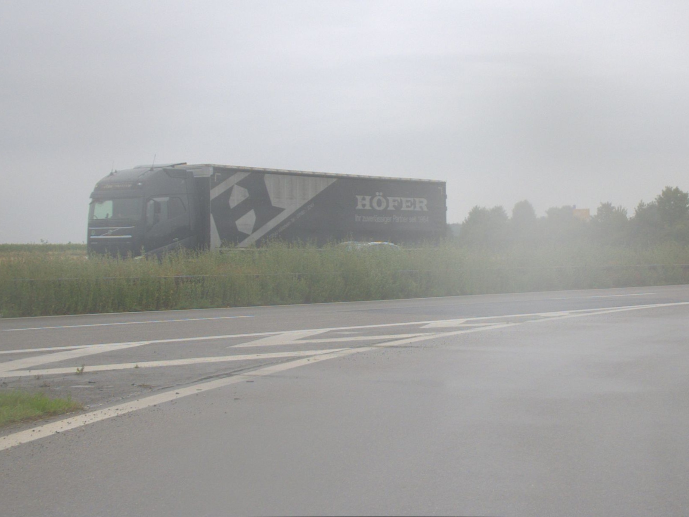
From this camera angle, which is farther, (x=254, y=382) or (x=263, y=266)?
(x=263, y=266)

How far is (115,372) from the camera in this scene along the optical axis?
53.6ft

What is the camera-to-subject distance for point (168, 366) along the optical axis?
55.3ft

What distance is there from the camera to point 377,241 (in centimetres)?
4205

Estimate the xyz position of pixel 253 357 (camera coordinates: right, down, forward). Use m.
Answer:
(-1.11, 1.20, 18.07)

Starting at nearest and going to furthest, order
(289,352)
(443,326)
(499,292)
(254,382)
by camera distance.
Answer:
1. (254,382)
2. (289,352)
3. (443,326)
4. (499,292)

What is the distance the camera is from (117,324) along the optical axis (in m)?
25.4

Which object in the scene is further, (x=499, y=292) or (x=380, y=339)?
(x=499, y=292)

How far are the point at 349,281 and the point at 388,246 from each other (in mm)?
4520

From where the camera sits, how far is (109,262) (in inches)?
1280

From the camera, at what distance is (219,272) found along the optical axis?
34.5m

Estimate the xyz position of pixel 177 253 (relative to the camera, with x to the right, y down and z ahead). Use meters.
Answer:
(-4.12, -0.13, 36.43)

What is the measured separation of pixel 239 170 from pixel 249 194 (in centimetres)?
84

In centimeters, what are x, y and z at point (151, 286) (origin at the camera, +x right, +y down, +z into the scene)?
(-421, 61, 3232)

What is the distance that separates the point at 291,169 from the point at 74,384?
3421 cm

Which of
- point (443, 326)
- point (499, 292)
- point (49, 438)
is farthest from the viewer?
point (499, 292)

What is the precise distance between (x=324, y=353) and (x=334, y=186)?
3160cm

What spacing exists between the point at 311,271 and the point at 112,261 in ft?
21.3

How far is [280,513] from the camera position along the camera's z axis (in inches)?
320

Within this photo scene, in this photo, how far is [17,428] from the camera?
11623 millimetres

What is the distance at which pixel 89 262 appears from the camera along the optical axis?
105 feet

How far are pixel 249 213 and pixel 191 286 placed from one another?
13634 mm

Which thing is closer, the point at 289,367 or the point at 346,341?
the point at 289,367
